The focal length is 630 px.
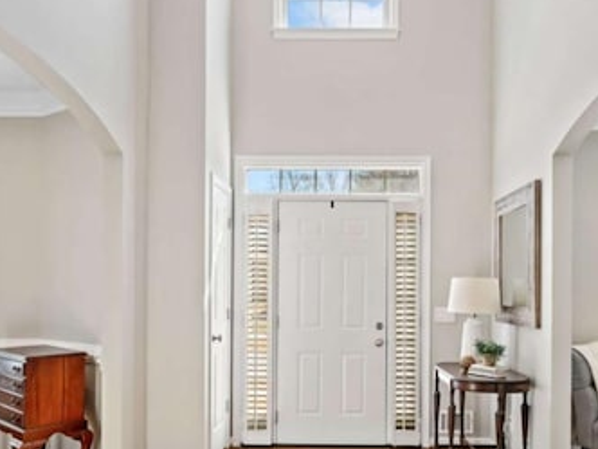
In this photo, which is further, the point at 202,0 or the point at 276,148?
the point at 276,148

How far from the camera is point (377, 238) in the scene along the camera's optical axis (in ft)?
17.7

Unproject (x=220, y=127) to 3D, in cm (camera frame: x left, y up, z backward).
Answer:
(61, 75, -509)

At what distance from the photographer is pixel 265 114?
5.53 m

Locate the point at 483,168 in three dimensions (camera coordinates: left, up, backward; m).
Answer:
(-1.59, 0.47, -5.34)

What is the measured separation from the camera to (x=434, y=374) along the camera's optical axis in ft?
16.6

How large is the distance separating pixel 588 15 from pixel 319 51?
8.59 feet

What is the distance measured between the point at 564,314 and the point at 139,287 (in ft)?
9.17

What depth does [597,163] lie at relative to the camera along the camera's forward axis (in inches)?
200

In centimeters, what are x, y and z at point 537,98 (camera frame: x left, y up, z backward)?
(-158, 82, -413)

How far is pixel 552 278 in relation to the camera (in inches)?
148

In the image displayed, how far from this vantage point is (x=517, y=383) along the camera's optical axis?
3923 millimetres

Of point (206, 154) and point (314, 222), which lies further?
point (314, 222)

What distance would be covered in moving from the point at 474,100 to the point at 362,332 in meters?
2.21

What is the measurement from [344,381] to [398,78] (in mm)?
2650

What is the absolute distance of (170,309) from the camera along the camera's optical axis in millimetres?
4388

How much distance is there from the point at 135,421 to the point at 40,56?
238cm

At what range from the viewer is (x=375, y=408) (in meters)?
5.24

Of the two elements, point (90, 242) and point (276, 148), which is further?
point (276, 148)

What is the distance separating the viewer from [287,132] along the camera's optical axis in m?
5.50

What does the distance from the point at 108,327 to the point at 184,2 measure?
2318mm
